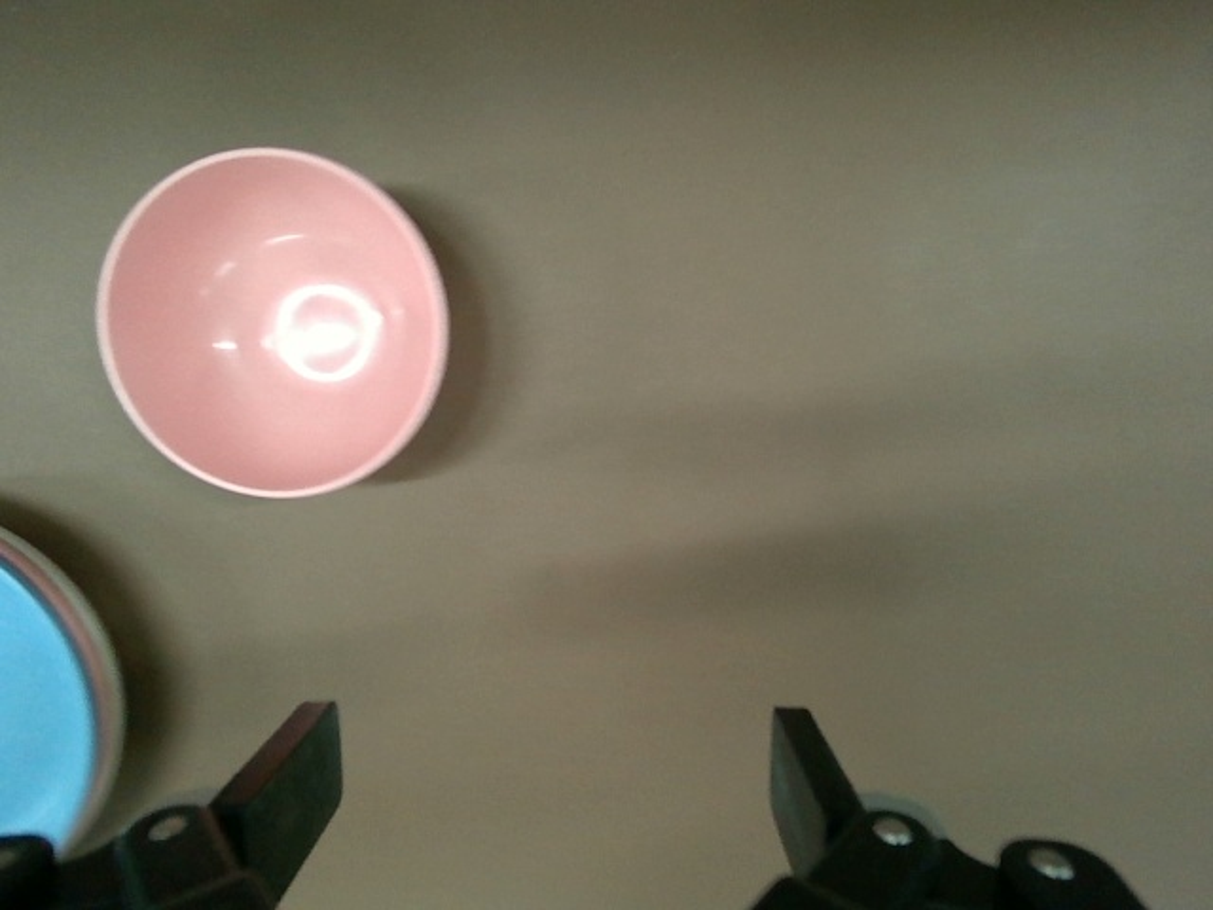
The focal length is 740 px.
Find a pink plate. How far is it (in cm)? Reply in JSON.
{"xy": [271, 302], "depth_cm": 32.8}
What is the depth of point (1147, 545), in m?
0.363
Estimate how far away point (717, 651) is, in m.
0.363
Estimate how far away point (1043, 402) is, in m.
0.353
